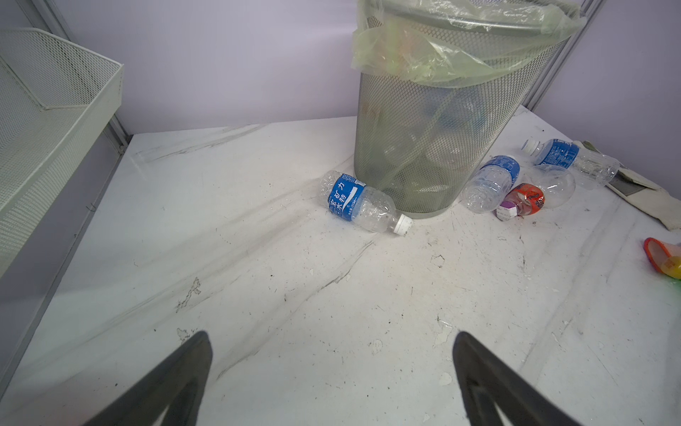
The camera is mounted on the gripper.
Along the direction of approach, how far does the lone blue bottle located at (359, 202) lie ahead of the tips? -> 28.9 cm
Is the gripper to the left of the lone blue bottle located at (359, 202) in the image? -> yes
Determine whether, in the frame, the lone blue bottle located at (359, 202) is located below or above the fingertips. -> above
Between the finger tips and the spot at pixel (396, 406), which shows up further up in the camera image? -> the finger tips
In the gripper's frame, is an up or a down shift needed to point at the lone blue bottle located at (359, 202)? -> down
